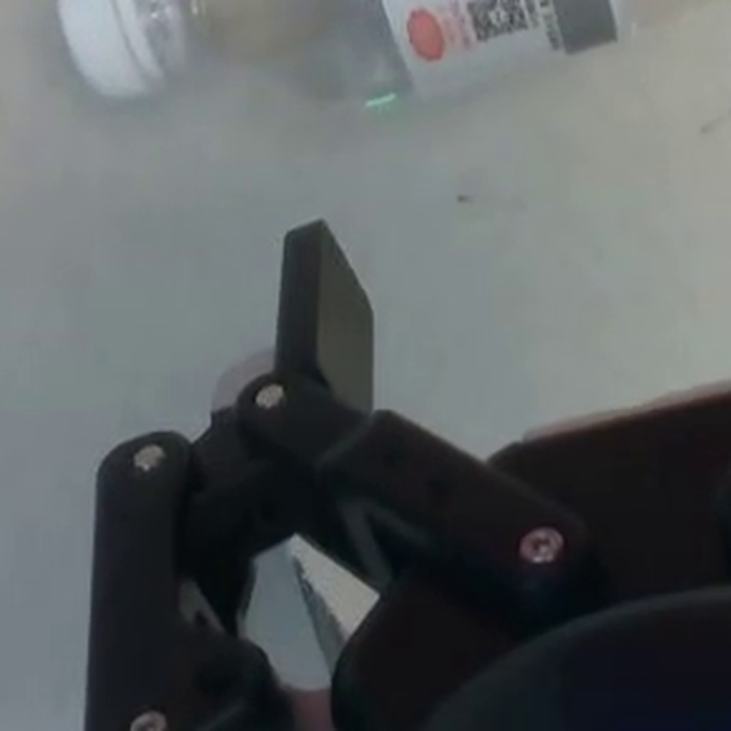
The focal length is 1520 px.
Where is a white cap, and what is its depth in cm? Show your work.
Pixel: (106, 31)
Edge pixels: (69, 42), (179, 5)
Size in pixels = sqrt((179 - 69)^2 + (42 - 5)^2) = 116 px
Physical size ≈ 2.6 cm
Depth = focal length * physical size / size in pixels = 1520 * 2.6 / 116 = 34.1 cm
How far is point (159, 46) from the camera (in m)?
0.35
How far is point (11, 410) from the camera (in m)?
0.46
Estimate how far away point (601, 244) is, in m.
0.44
